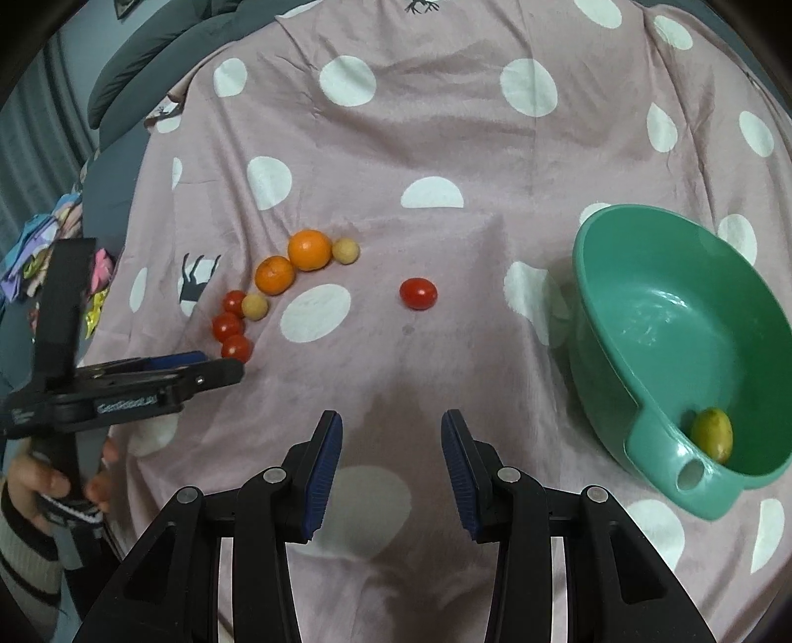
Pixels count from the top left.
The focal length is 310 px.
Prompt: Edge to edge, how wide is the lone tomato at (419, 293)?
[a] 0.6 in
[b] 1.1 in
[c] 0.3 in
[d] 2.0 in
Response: b

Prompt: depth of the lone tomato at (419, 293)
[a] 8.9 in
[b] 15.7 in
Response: a

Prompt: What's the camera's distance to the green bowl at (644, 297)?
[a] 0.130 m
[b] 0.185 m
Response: b

